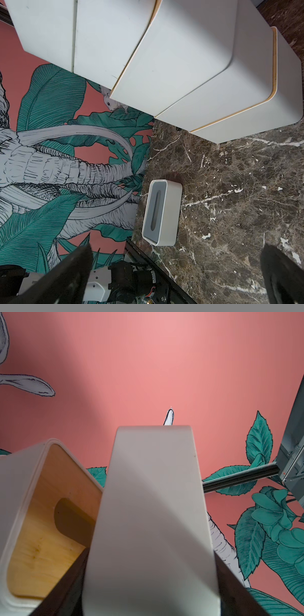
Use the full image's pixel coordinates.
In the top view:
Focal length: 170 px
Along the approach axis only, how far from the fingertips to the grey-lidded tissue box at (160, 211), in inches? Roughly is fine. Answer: 13 in along the approach axis.
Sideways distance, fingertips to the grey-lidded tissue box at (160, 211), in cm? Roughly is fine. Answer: Around 4 cm left.
